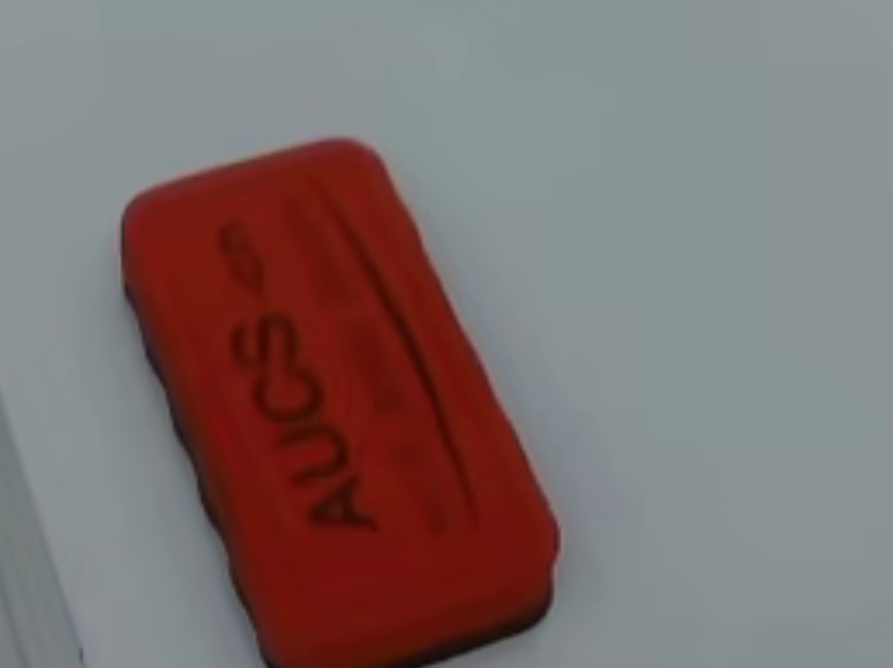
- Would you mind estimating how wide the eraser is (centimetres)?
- Approximately 5.6 cm
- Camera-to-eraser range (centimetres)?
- Approximately 37.7 cm
